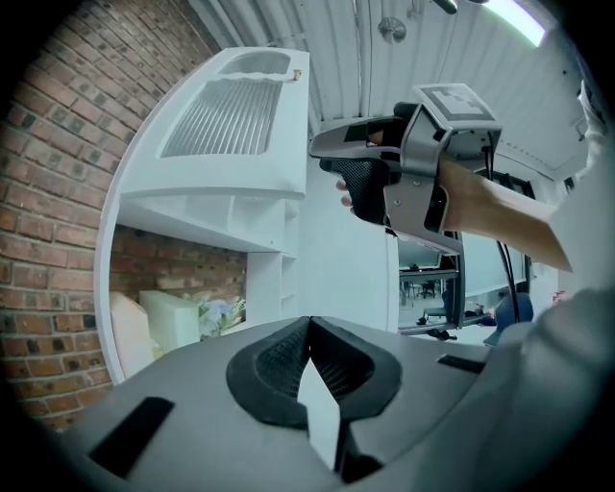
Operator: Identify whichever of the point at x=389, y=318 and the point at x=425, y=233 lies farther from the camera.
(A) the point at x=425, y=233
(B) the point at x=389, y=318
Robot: B
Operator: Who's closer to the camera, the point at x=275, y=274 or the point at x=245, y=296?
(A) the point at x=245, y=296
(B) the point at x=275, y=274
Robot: B
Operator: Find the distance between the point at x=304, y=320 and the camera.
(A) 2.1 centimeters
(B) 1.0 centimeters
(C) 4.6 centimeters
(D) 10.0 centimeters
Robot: D
